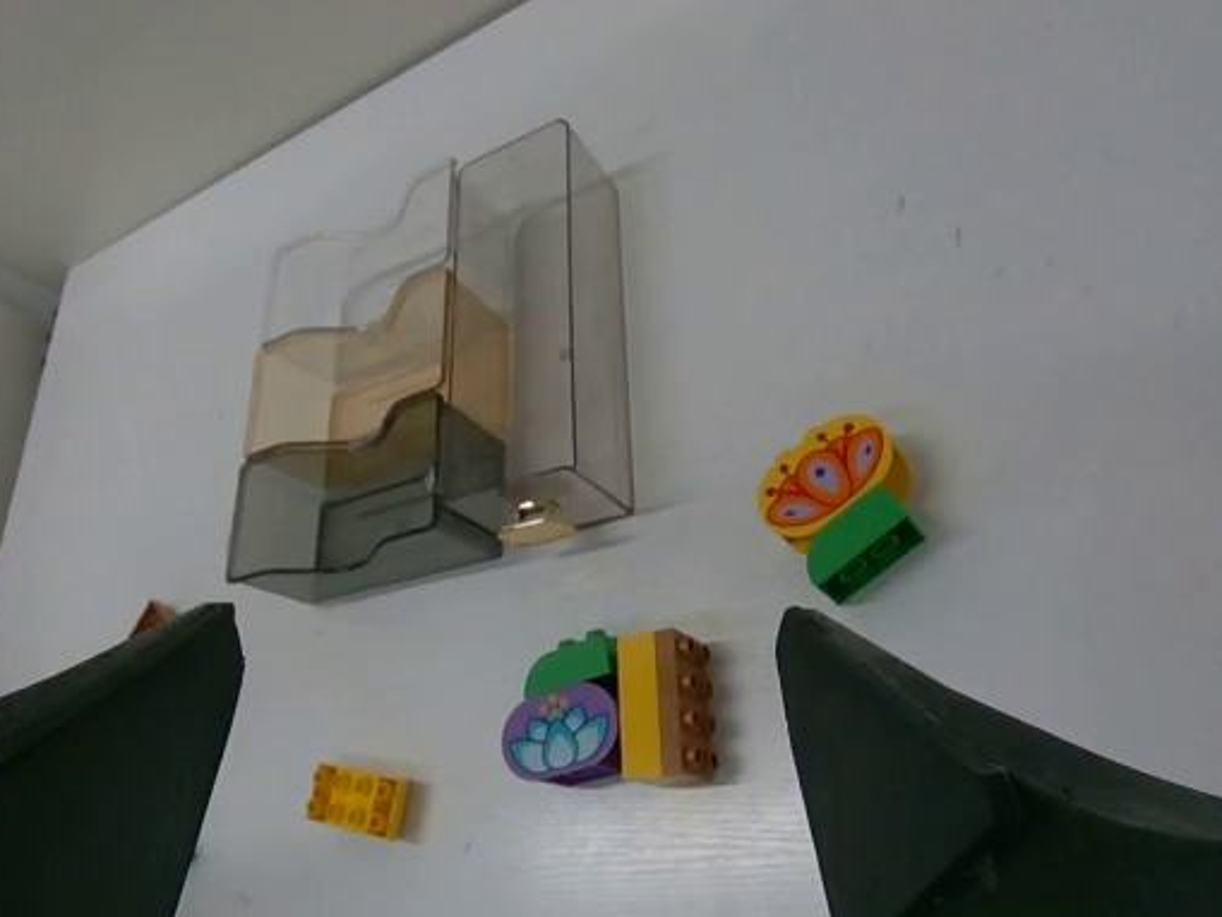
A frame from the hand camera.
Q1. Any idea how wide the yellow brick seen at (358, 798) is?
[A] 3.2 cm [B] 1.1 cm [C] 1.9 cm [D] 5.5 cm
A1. [A] 3.2 cm

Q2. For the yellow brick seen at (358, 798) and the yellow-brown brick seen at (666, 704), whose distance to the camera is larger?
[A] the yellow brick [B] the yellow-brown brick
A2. [A] the yellow brick

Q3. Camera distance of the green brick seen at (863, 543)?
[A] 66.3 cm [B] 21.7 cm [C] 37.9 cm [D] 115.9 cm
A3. [C] 37.9 cm

